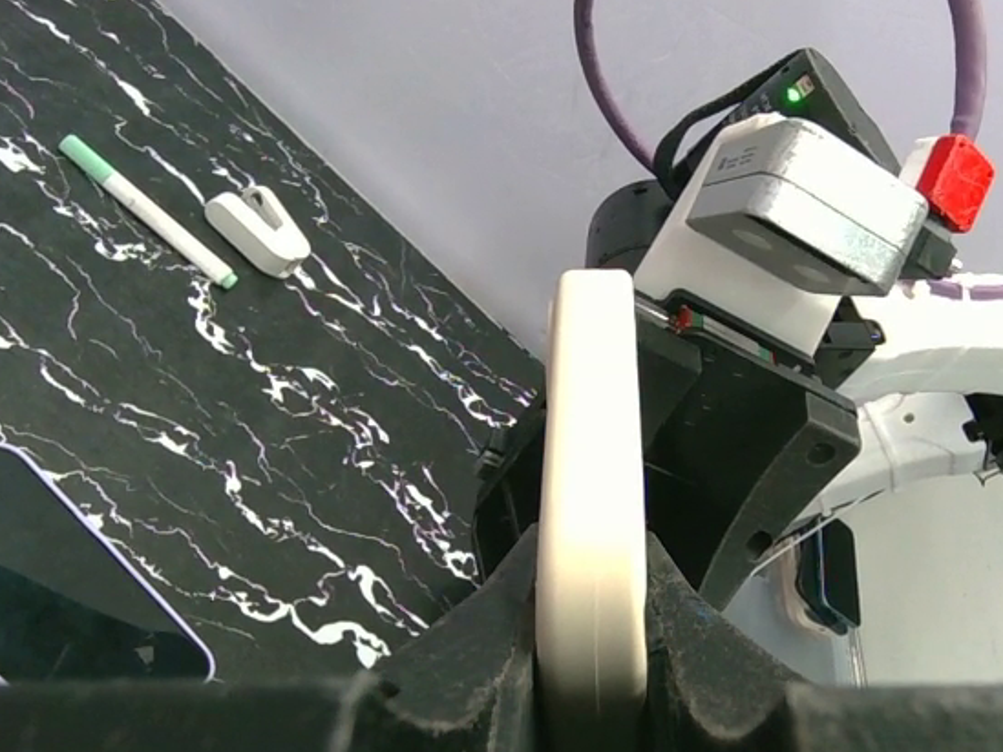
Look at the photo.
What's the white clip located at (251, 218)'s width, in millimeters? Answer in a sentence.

I'd estimate 44 millimetres.

